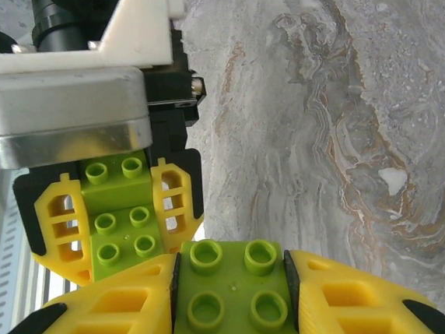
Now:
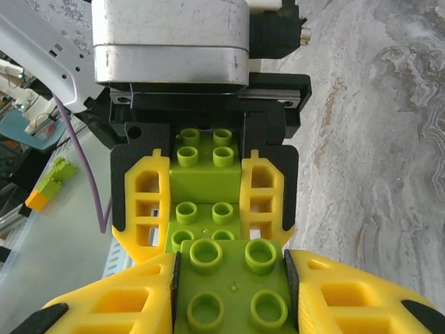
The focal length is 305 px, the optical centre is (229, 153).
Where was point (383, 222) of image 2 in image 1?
[273, 187]
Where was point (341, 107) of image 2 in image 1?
[239, 75]
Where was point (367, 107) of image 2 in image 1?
[263, 76]
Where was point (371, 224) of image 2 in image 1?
[263, 190]
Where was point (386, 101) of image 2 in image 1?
[279, 71]
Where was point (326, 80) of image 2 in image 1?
[226, 43]
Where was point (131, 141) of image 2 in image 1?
moved
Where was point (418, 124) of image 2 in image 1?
[304, 97]
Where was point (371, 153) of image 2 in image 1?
[265, 123]
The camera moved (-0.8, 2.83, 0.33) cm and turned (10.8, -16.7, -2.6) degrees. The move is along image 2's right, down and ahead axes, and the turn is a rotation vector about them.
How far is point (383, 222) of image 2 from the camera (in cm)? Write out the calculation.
Same point in image 1: (273, 187)
Lens distortion: small
Without the rotation = (273, 187) rotated by (-10.8, 16.7, 2.6) degrees = (372, 258)
Parallax in y = 258 - 222 = 36 px
Pixels from centre = 258 - 153 = 105 px
Depth = (focal length × move down - pixels from centre × move ahead) / parallax = (305 × 2.83 - 105 × 0.33) / 36 = (863.15 - 34.65) / 36 = 828.5 / 36 = 23.0 cm
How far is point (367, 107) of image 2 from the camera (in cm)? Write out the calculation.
Same point in image 1: (263, 76)
Lens distortion: small
Without the rotation = (263, 76) rotated by (-10.8, 16.7, 2.6) degrees = (359, 136)
Parallax in y = 136 - 107 = 29 px
Pixels from centre = 136 - 153 = -17 px
Depth = (focal length × move down - pixels from centre × move ahead) / parallax = (305 × 2.83 - (-17) × 0.33) / 29 = (863.15 - (-5.61)) / 29 = 868.76 / 29 = 30.0 cm
